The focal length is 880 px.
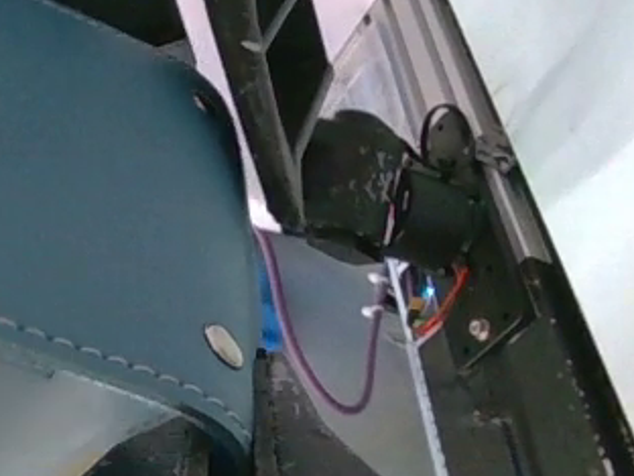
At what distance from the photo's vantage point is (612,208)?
0.526 meters

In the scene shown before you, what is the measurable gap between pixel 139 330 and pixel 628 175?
1.551 feet

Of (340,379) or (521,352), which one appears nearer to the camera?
(521,352)

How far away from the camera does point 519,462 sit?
1.739ft

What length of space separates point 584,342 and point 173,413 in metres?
0.459

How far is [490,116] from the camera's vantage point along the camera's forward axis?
26.08 inches

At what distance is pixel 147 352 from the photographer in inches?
3.77

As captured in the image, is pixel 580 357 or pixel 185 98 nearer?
pixel 185 98

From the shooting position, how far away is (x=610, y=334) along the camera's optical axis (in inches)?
19.79

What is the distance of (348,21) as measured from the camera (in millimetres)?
872

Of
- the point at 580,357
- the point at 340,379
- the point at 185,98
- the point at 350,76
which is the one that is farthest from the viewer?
the point at 350,76

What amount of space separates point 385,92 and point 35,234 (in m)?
0.704

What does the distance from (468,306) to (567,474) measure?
0.466ft

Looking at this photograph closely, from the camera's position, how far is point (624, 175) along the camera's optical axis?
20.68 inches

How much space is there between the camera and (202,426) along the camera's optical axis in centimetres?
10.1

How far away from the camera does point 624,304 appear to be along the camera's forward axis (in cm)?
50.0

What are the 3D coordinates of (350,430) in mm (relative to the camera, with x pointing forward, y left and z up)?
(693, -25, -152)

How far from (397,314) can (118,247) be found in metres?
0.586

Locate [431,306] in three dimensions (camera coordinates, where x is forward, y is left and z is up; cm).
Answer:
(63.3, -8.0, -4.9)

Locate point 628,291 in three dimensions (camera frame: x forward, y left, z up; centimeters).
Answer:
(50.0, -17.1, -3.0)

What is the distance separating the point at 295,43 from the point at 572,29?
430mm

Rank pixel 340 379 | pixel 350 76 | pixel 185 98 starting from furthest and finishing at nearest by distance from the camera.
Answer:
pixel 350 76
pixel 340 379
pixel 185 98

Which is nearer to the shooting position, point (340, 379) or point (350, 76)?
point (340, 379)
